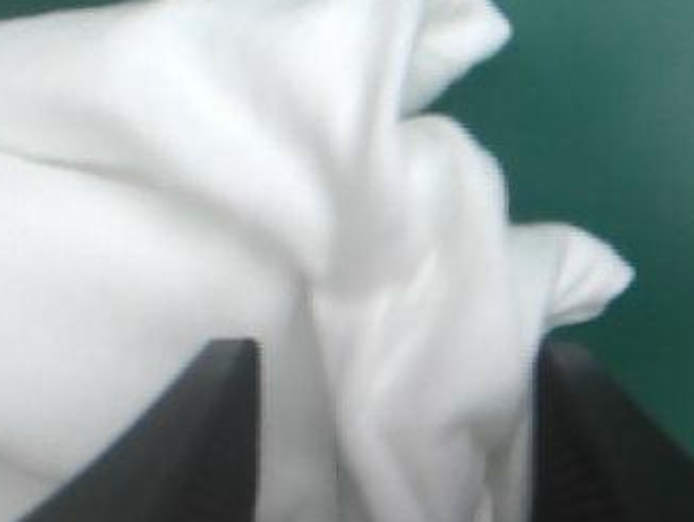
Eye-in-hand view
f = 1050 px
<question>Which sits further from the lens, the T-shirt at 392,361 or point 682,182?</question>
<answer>Point 682,182 is the more distant one.</answer>
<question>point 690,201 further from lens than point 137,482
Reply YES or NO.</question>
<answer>YES</answer>
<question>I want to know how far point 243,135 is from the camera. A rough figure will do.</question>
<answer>0.12 m from the camera.</answer>
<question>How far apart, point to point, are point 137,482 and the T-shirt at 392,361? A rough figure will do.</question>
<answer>It's about 0.04 m.</answer>
